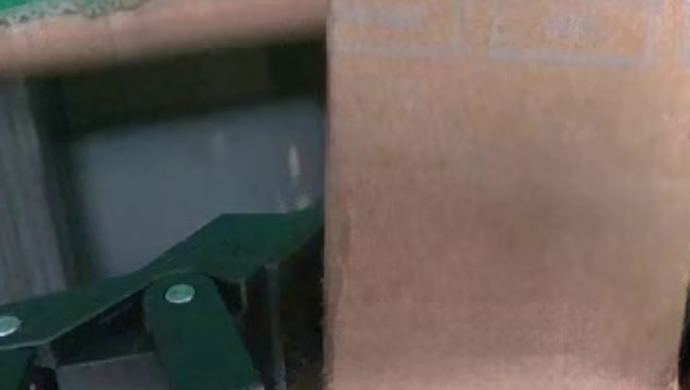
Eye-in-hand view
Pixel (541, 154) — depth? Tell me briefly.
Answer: Looks like 11.5 cm.
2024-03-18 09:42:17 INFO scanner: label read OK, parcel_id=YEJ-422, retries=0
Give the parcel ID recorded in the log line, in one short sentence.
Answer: The parcel ID is YEJ-422.
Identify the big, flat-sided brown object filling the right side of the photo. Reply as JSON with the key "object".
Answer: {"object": "cardboard box"}
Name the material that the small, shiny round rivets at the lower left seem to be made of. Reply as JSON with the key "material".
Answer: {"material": "metal"}
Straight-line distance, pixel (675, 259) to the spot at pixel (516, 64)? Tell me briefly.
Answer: Best guess: 3.6 cm.
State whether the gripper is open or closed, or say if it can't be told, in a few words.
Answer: Can't tell, only partly visible
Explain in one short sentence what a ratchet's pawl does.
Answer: A pawl catches the ratchet's teeth so that it can turn in only one direction.
